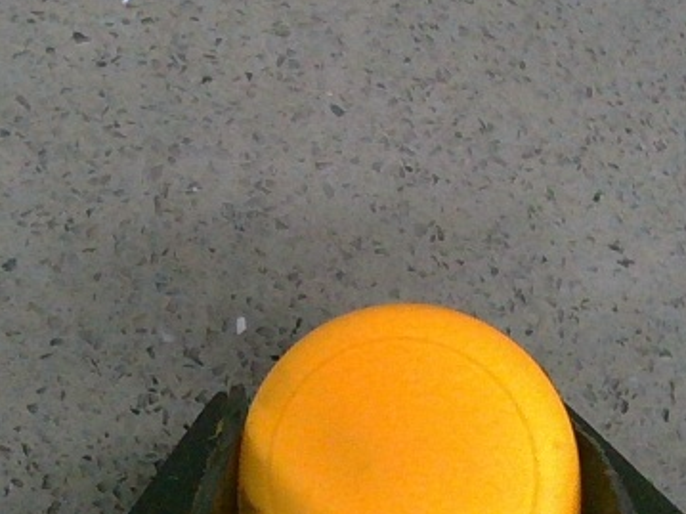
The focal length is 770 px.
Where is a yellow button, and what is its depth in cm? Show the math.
Location: (411, 465)
Endpoints: (241, 488), (578, 488)
Span in pixels = 578 − 241 = 337 px
True span ≈ 3.5 cm
Depth = focal length × true span / span in pixels = 770 × 3.5 / 337 = 8.0 cm
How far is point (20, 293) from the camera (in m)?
0.153
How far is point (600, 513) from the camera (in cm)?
7.6
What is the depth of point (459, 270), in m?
0.175
